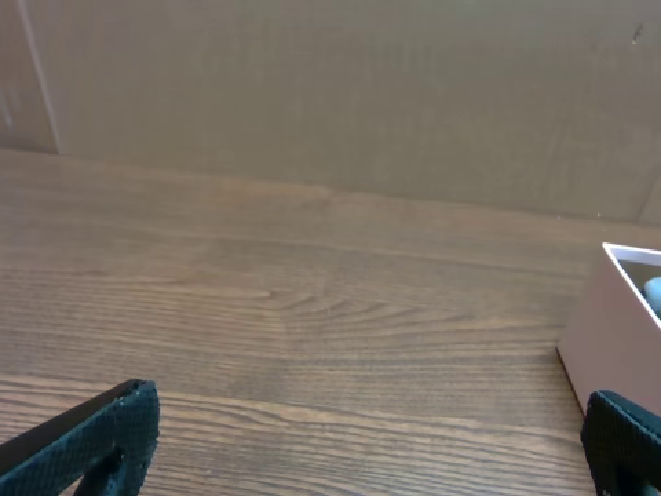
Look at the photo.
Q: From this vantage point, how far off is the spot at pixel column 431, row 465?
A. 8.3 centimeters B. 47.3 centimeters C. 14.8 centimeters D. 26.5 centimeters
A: D
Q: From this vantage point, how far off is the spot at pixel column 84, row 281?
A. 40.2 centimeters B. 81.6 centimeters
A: A
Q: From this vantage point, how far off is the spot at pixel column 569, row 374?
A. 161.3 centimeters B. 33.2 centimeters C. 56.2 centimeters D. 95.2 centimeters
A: B
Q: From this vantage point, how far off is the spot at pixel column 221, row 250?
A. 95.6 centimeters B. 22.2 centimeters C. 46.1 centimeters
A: C
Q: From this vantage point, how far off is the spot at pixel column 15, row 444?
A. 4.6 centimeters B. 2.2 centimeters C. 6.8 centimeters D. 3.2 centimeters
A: C
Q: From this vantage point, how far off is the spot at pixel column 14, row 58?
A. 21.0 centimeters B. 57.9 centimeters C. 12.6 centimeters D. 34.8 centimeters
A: B
